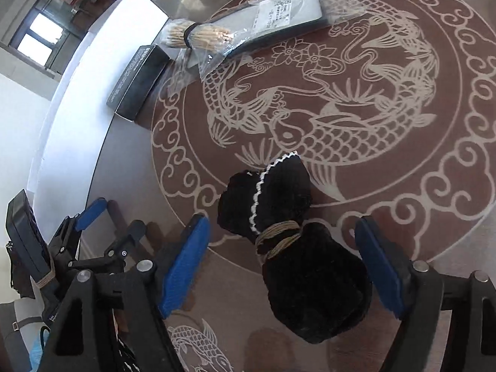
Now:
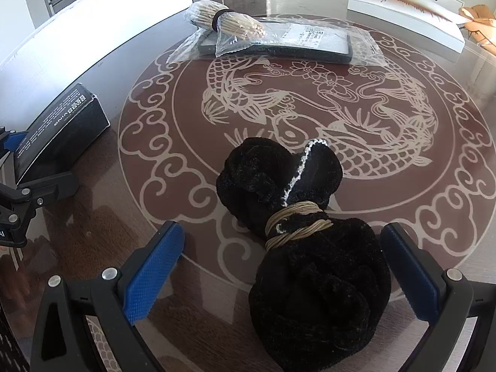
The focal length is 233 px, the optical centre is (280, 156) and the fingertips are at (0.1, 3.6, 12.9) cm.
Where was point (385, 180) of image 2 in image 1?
[385, 156]
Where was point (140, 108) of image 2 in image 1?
[164, 151]
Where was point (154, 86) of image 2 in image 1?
[168, 125]
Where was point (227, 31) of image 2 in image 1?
[200, 49]
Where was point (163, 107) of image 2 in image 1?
[181, 145]
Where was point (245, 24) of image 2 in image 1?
[211, 37]
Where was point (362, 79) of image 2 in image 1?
[345, 39]
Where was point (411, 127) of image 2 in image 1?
[407, 81]
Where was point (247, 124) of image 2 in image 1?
[250, 137]
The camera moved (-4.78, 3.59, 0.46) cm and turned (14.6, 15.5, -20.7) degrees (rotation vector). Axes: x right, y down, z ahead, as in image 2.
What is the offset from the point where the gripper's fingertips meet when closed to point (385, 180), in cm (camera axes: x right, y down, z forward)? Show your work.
Match in image 1: (385, 156)
Lens distortion: small
With the camera's turn undone = (385, 156) rotated by (-14.6, -15.5, 20.7) degrees = (303, 239)
Parallax in x = 303 − 385 = -82 px
Pixels from centre = 303 − 280 = 23 px
Depth = (focal length × move right − pixels from centre × move ahead) / parallax = (233 × (-4.78) − 23 × 0.46) / (-82) = (-1113.74 − 10.58) / (-82) = -1124.32 / (-82) = 13.7 cm
Right of the camera ≈ 6.7 cm
Down from the camera ≈ 1.5 cm
From the fingertips = (right, down, depth) − fingertips = (6.7, 1.5, 13.7) − (0.1, 3.6, 12.9) = (6.6, -2.1, 0.8) cm
Between the fingers? no
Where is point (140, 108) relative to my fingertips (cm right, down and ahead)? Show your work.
Match in image 1: (164, 151)
Lens distortion: too large to triangulate
Depth ≈ 17.6 cm
Right of the camera ≈ -12.5 cm
Down from the camera ≈ -4.2 cm
From the fingertips = (right, down, depth) − fingertips = (-12.5, -4.2, 17.6) − (0.1, 3.6, 12.9) = (-12.6, -7.8, 4.7) cm
Between the fingers? no
